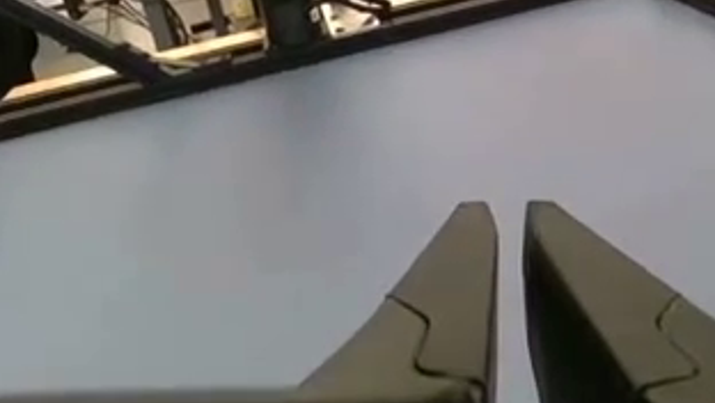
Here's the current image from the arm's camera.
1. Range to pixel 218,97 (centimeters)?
71.4 centimeters
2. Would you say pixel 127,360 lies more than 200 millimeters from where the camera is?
yep
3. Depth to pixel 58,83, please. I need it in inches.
31.1 inches
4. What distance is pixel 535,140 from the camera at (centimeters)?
49.5 centimeters
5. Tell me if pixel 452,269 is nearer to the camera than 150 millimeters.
yep
